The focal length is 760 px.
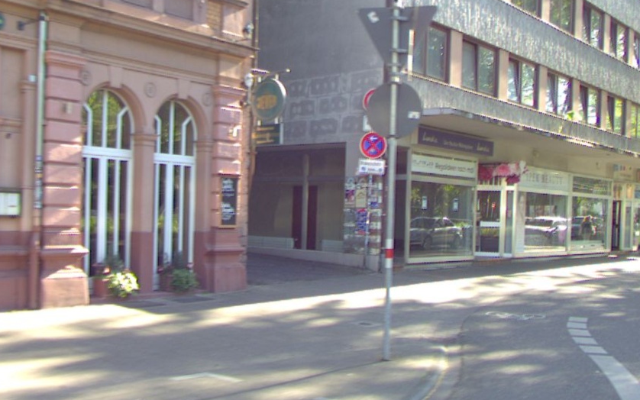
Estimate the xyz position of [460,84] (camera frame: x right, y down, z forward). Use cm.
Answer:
(358, -290, 2088)

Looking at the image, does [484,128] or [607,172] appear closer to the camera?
[484,128]

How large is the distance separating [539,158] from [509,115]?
9.38 feet

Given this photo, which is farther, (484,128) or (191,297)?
(484,128)

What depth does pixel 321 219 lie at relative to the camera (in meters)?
24.7

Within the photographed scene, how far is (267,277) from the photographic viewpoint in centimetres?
1520

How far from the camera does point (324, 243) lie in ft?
69.0

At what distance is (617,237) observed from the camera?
31.6 metres

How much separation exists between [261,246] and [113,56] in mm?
9762

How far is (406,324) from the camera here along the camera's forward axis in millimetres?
10850

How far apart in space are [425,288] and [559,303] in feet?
8.13

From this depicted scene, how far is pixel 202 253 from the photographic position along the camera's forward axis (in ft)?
44.0

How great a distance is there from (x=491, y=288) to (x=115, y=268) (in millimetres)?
7910

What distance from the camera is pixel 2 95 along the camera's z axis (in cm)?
1022

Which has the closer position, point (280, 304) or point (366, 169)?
point (280, 304)

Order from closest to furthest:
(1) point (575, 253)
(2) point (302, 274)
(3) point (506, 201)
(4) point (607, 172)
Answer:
(2) point (302, 274) < (3) point (506, 201) < (1) point (575, 253) < (4) point (607, 172)

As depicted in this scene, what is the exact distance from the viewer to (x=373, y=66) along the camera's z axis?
1843cm

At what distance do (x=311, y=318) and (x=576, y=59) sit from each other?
19.8 meters

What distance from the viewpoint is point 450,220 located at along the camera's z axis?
23398 millimetres

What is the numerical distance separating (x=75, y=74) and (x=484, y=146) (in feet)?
44.5

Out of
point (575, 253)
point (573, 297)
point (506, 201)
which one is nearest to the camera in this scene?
point (573, 297)

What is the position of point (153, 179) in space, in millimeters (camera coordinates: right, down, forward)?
(-2776, -335, 12377)

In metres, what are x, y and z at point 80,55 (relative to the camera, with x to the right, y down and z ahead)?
(-3.56, -2.08, 10.94)
